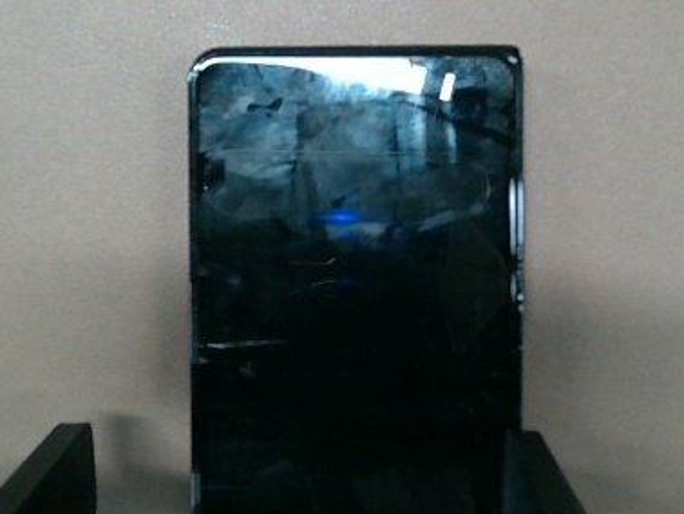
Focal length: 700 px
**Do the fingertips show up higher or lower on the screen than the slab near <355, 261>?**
lower

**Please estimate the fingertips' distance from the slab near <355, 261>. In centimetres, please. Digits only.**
4.8

